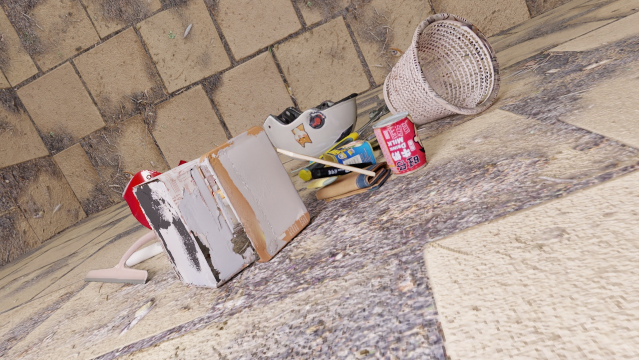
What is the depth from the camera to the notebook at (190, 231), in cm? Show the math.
Edges: (171, 214), (205, 241)
Physical size across the view ≈ 11.1 cm
Size in pixels = √((205 - 171)² + (241 - 214)²) = 43 px
Focal length ≈ 460 px
Depth = focal length · physical size / size in pixels = 460 · 11.1 / 43 = 118.7 cm
